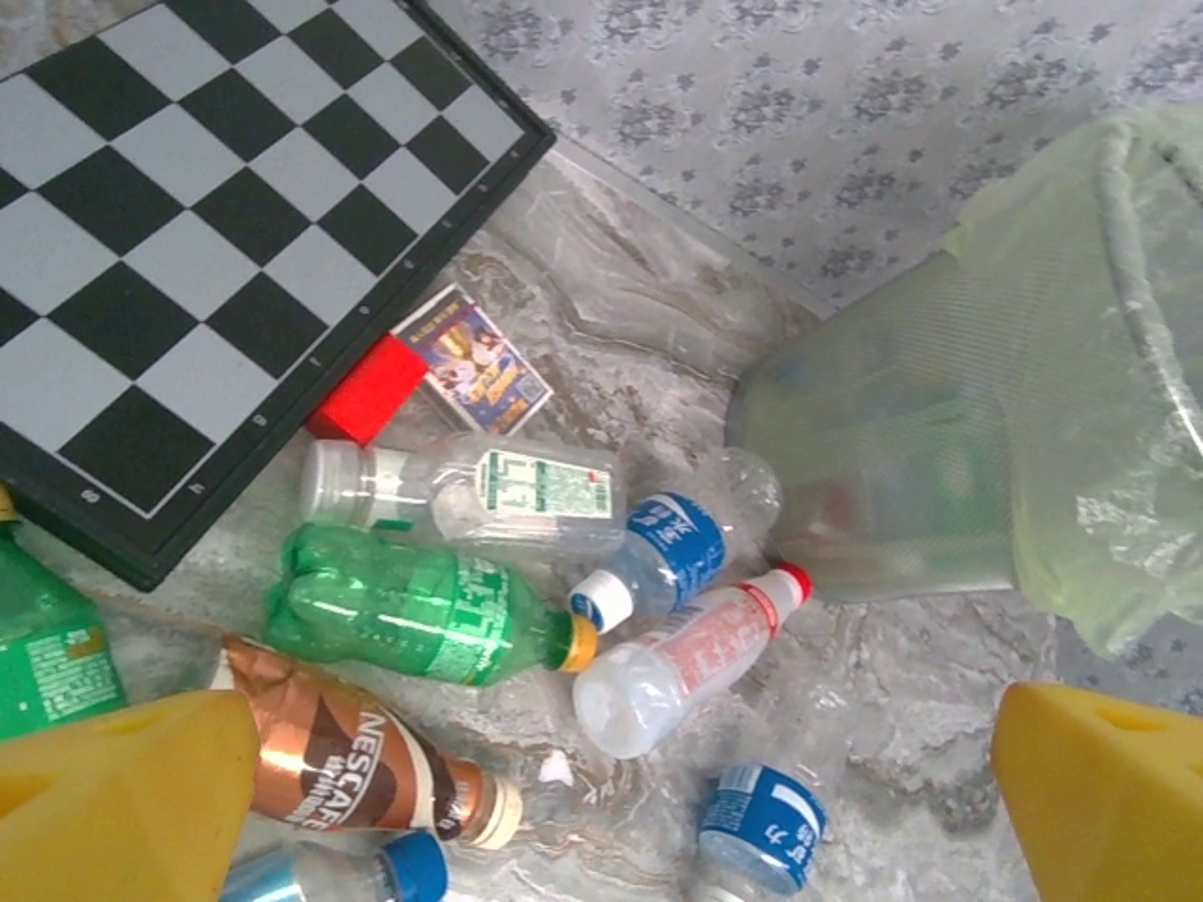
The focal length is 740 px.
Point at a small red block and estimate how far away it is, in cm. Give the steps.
Position in the image: (369, 389)
Edge pixels: (346, 376), (392, 417)
Size in pixels = sqrt((392 - 346)^2 + (417 - 376)^2) = 62 px
Physical size: about 3.0 cm
Distance from the camera = focal length * physical size / size in pixels = 740 * 3.0 / 62 = 35.8 cm
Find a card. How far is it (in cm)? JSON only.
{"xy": [480, 359], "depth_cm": 42.8}
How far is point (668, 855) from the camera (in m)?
0.427
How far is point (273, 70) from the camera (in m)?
0.379
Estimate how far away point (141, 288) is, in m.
0.313
